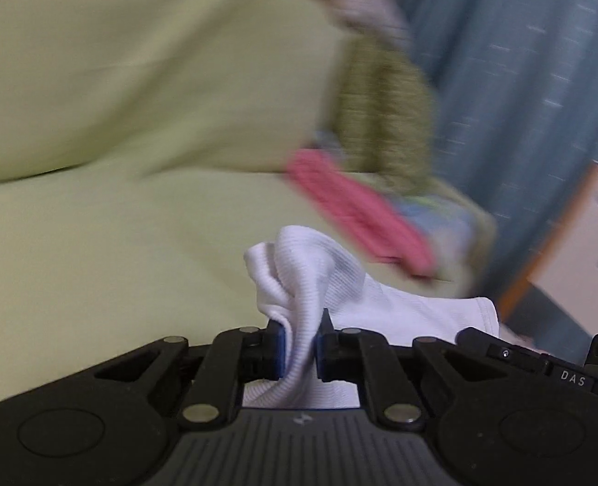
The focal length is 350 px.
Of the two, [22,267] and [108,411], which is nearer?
[108,411]

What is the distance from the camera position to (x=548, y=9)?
32.88 inches

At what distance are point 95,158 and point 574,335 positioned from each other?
1.675 meters

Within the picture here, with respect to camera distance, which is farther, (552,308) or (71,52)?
(552,308)

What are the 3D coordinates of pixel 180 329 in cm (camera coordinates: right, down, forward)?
(-14.3, 10.6, 39.0)

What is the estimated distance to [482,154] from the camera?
117.4 centimetres

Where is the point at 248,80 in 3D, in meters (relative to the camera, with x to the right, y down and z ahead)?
(-0.100, -0.320, 0.619)

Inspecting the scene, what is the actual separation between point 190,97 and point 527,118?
46.43 inches

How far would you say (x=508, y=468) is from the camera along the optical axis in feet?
0.133

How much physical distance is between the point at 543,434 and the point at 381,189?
79.2 cm

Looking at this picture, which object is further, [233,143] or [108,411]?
[233,143]

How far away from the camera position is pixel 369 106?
0.802m

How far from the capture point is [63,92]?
14.75 inches

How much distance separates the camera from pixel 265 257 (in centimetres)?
14.5

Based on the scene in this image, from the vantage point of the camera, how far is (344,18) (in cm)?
75.1

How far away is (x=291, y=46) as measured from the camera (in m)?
0.642

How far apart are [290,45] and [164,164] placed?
0.361 m

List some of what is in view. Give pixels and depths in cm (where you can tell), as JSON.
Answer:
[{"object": "white sock", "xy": [309, 287]}, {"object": "green sofa", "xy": [78, 259], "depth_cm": 38.9}]
